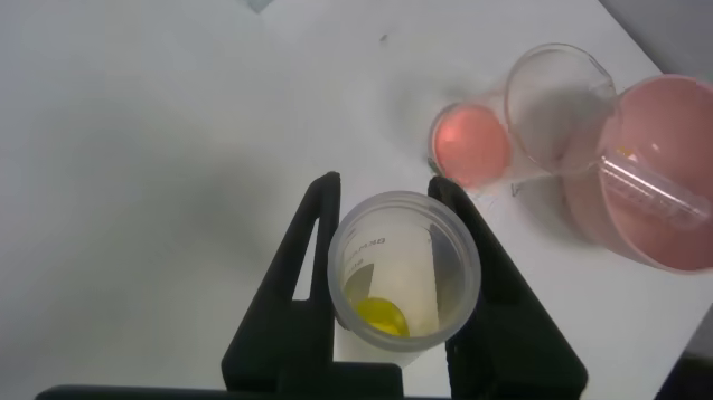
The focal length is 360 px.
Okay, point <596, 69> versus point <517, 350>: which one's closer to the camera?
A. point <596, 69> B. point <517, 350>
B. point <517, 350>
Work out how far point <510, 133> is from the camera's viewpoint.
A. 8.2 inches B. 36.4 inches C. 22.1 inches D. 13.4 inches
A. 8.2 inches
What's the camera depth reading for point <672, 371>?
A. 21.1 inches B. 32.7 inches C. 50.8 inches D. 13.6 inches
D. 13.6 inches
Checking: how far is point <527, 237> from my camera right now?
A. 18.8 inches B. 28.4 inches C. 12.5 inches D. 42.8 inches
C. 12.5 inches
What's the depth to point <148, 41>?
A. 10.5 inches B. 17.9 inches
A. 10.5 inches
